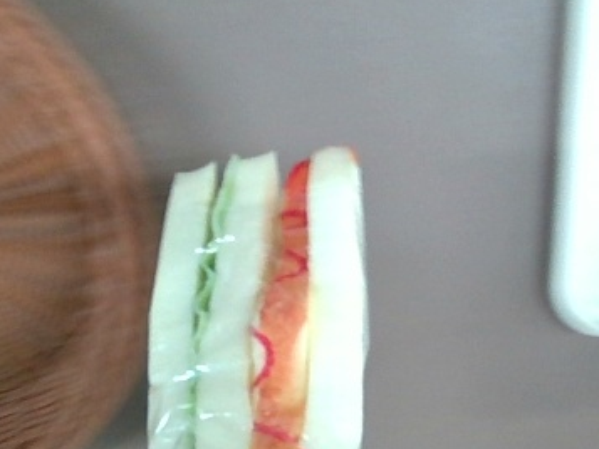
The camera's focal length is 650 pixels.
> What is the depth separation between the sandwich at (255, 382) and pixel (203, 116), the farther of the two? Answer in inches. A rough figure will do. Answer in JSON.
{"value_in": 8}
